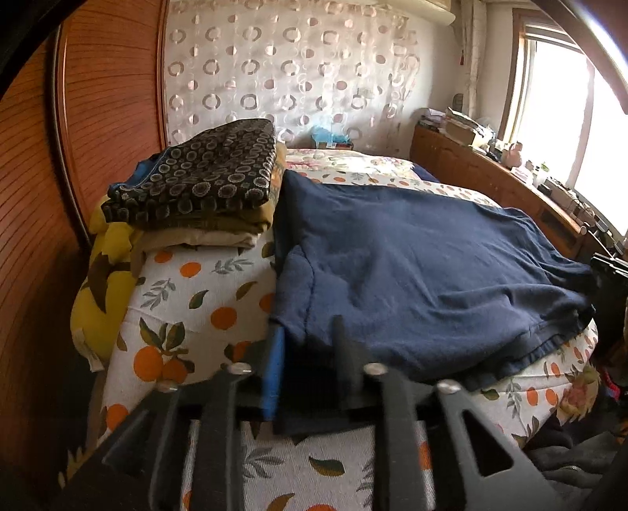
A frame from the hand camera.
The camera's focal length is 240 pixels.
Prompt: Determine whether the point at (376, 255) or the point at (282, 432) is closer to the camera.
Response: The point at (282, 432).

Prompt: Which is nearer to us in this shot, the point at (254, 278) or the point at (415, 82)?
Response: The point at (254, 278).

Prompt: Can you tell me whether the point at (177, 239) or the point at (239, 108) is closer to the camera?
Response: The point at (177, 239).

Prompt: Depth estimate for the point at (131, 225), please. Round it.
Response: About 19 centimeters.

